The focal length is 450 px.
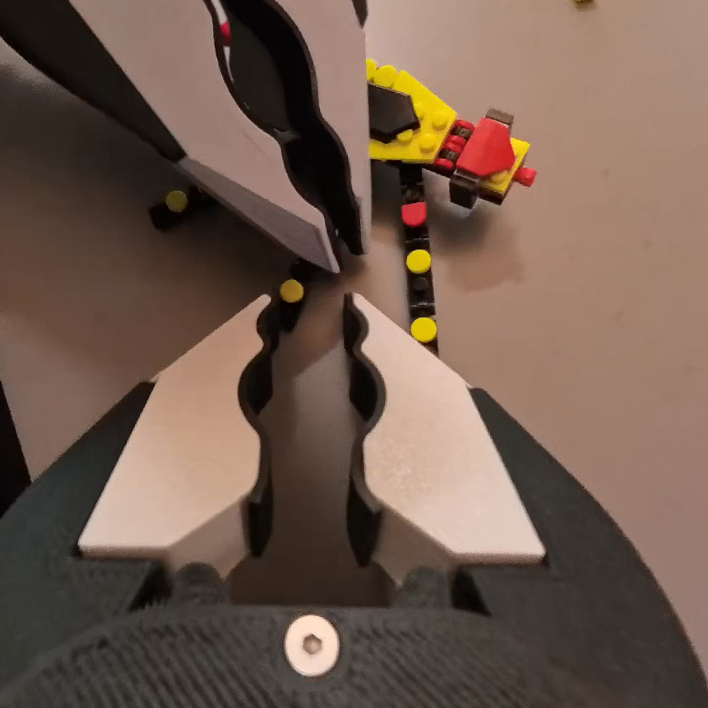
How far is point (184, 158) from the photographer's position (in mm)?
105

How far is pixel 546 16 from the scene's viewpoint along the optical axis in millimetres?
188

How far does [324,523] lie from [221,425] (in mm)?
75

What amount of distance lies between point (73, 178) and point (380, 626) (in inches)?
7.69

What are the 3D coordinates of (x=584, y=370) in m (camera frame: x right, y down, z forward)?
(0.074, 0.005, 0.156)

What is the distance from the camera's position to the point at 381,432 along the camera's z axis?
84 mm

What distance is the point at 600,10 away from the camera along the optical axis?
0.620 ft

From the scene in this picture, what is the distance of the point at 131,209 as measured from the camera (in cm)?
16.7

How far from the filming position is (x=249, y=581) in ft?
0.457

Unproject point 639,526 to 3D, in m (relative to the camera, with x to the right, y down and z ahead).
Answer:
(0.084, 0.052, 0.146)

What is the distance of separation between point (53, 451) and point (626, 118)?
0.795 feet

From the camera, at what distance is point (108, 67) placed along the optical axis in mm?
88

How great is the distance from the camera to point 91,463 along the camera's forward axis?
0.238ft
